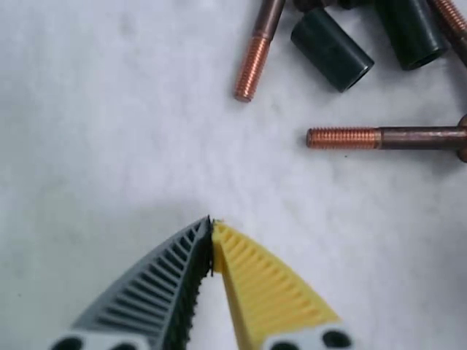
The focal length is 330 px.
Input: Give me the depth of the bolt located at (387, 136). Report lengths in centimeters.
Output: 13.0cm
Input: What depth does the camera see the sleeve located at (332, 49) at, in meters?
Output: 0.129m
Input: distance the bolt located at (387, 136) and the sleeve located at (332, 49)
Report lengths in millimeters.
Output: 40mm
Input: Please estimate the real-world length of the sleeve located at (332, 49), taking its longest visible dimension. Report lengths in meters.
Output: 0.033m
